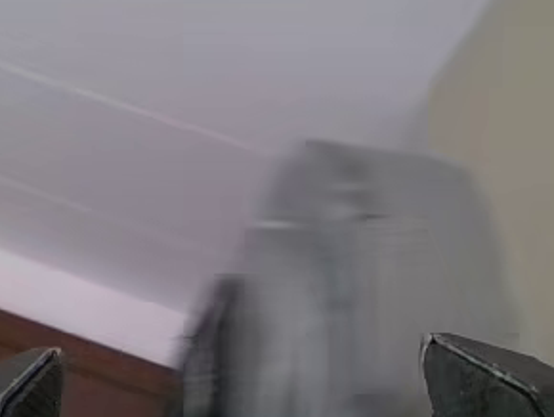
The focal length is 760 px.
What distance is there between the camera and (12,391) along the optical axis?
7.7 centimetres

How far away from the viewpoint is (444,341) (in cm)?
9.9

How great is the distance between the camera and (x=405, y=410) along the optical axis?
0.117 meters

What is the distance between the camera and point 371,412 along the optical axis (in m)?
0.117

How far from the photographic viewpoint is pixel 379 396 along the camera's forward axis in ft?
0.381
